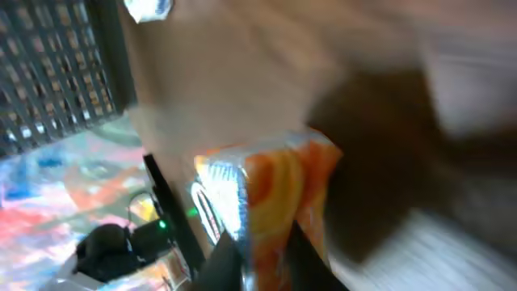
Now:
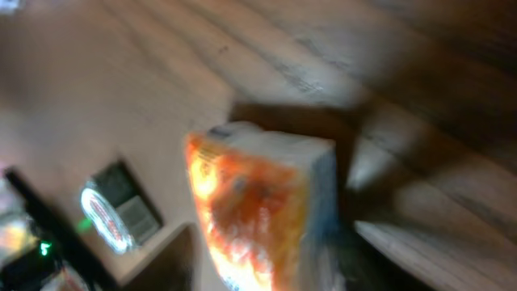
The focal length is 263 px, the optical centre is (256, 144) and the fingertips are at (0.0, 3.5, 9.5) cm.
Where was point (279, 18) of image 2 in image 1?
out of view
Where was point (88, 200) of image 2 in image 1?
[196, 194]
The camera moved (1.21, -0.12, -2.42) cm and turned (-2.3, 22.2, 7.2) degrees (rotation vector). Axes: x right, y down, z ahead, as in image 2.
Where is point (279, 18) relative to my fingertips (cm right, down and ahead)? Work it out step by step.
In image 1: out of view, so can't triangulate
Estimated depth: about 8.4 cm
Right of the camera = (x - centre x) * depth / focal length = (279 - 256) * 8.4 / 263 = 0.7 cm
Down from the camera = (y - centre y) * depth / focal length = (18 - 144) * 8.4 / 263 = -4.0 cm
Offset = (right, down, depth) - fingertips = (0.7, -4.0, 8.4) - (0.0, 3.5, 9.5) = (0.7, -7.5, -1.1) cm
Between the fingers? no
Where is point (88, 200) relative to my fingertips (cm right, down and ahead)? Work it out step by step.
In image 1: (196, 194)
Lens distortion: small
Corrected for the turn = (196, 194) rotated by (2.3, -22.2, -7.2) degrees = (81, 207)
Parallax in x = 81 - 88 = -7 px, too small to triangulate
Estimated depth: about 21.4 cm
Right of the camera: about -13.8 cm
Down from the camera: about 4.7 cm
Offset = (right, down, depth) - fingertips = (-13.8, 4.7, 21.4) - (0.0, 3.5, 9.5) = (-13.8, 1.2, 11.9) cm
Between the fingers? no
